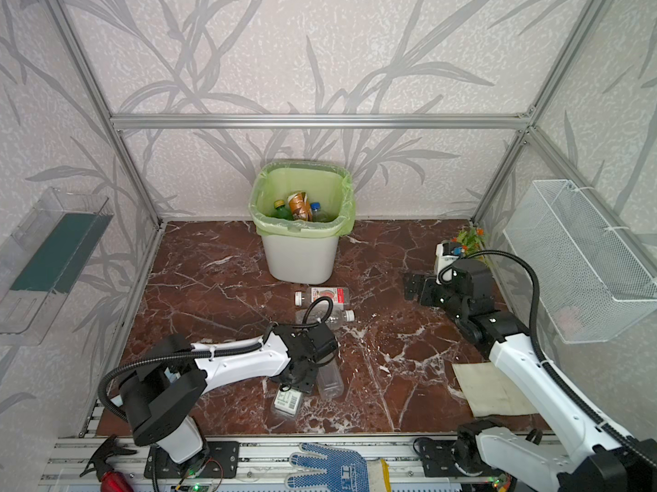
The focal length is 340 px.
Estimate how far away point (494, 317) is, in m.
0.58
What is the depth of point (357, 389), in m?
0.85
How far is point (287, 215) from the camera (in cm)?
103.5
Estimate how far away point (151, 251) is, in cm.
119.2
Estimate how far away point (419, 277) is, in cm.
74.0
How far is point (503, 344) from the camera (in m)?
0.54
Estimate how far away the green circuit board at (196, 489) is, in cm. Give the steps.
Real size ≈ 7.6 cm
Edges: (179, 489), (214, 489)
Apparent size = 214 - 179 = 35 px
Depth = focal length · real size / apparent size = 340 · 7.6 / 35 = 73.8 cm
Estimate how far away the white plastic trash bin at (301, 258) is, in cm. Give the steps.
Real size ≈ 19.7 cm
Edges: (267, 258), (335, 259)
Apparent size = √((335 - 267)² + (259 - 258)²) = 68 px
Depth = focal length · real size / apparent size = 340 · 19.7 / 68 = 98.5 cm
